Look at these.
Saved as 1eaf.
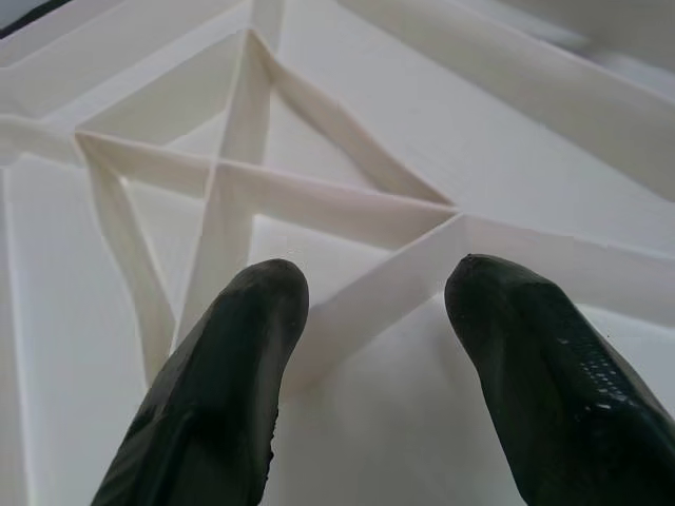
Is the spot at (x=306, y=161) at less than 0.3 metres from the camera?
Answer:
yes
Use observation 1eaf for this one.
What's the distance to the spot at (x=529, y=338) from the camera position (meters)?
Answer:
0.07 metres
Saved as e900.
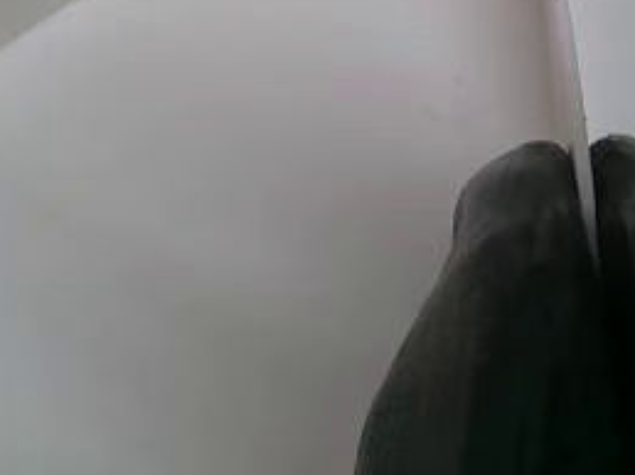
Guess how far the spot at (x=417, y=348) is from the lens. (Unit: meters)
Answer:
0.07 metres
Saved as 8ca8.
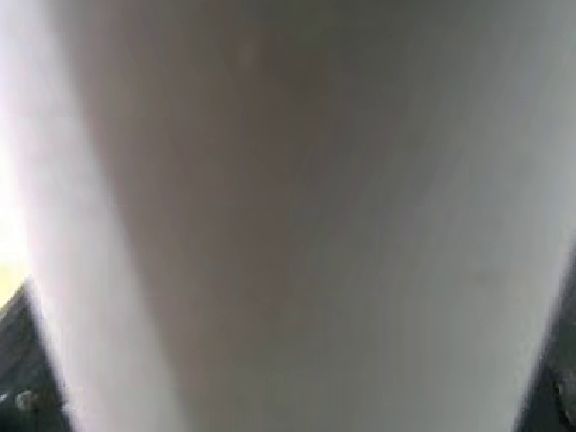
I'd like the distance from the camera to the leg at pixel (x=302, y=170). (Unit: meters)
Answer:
0.05 metres
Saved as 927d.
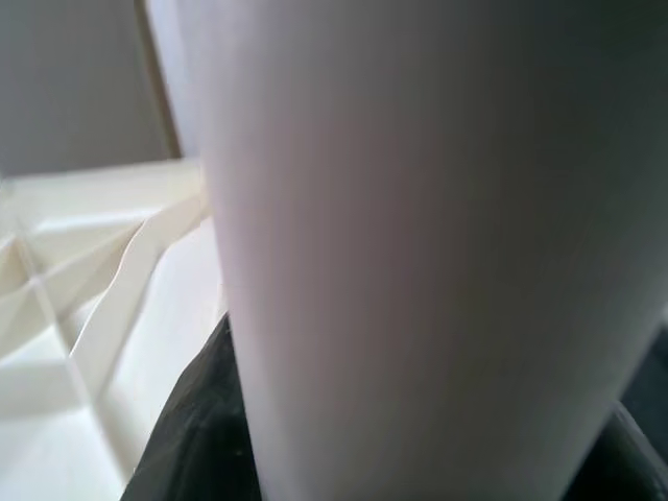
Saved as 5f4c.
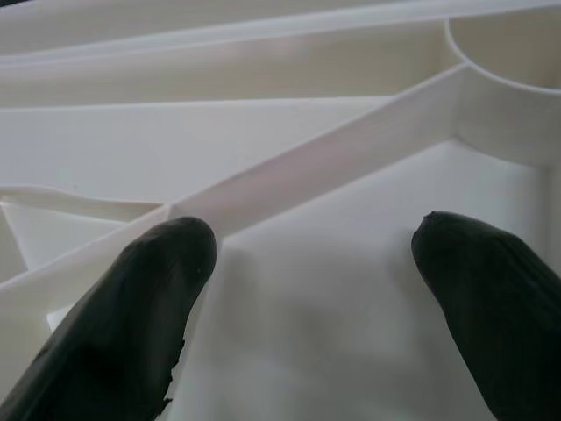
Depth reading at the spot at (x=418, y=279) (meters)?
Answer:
0.10 metres
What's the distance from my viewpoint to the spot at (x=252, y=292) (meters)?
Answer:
0.12 metres
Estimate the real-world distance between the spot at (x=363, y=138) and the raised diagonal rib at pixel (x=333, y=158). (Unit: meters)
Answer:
0.01 metres
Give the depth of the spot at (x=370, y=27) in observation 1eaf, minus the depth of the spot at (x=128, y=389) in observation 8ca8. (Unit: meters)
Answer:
0.14 metres
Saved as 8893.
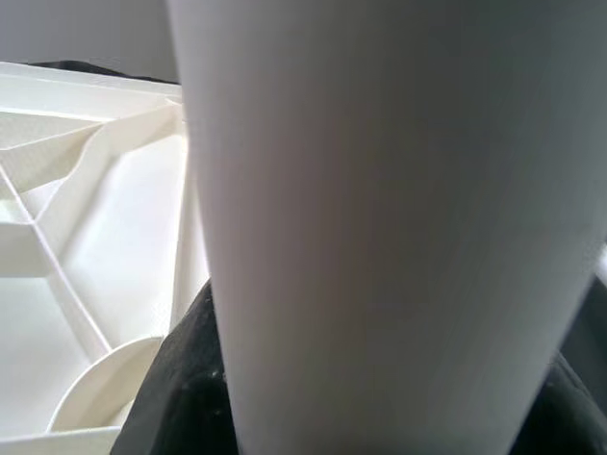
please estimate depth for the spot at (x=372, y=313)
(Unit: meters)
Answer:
0.05 metres
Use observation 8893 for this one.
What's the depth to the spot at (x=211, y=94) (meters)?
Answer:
0.05 metres
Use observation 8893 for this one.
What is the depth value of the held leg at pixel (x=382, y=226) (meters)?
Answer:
0.05 metres
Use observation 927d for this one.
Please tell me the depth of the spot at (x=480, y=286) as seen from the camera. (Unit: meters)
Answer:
0.05 metres
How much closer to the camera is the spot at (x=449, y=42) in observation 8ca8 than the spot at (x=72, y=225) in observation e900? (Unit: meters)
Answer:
0.12 metres
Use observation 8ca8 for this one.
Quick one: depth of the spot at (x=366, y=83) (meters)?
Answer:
0.04 metres
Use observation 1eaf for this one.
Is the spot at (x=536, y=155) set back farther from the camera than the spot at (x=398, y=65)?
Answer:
no
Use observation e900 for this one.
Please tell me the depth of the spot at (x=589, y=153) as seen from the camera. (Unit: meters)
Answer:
0.09 metres
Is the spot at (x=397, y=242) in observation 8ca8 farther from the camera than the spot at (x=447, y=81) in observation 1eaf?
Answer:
no
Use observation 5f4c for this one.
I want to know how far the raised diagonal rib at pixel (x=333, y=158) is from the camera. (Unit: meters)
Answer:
0.11 metres
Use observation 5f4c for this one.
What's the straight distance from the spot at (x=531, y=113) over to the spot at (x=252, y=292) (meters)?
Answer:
0.10 metres
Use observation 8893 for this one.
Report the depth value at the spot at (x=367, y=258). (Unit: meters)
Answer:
0.05 metres
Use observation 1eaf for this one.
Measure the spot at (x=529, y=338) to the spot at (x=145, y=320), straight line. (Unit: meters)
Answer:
0.12 metres
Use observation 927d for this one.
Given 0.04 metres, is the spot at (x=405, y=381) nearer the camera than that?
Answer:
no
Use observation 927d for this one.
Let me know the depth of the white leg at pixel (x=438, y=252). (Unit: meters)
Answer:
0.05 metres
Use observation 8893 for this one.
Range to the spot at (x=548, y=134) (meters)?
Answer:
0.04 metres
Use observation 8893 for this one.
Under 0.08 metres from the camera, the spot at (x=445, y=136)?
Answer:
yes
